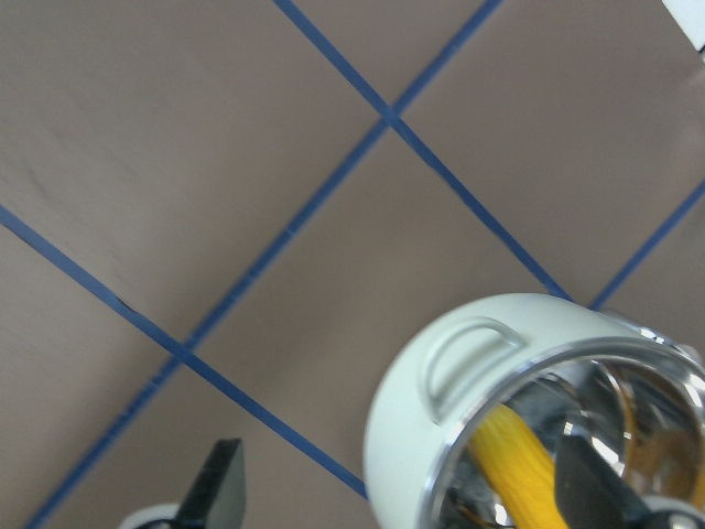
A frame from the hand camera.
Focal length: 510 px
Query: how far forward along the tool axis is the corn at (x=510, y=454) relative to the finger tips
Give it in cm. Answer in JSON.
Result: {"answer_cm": 18.5}
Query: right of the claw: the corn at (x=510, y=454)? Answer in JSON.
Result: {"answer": true}
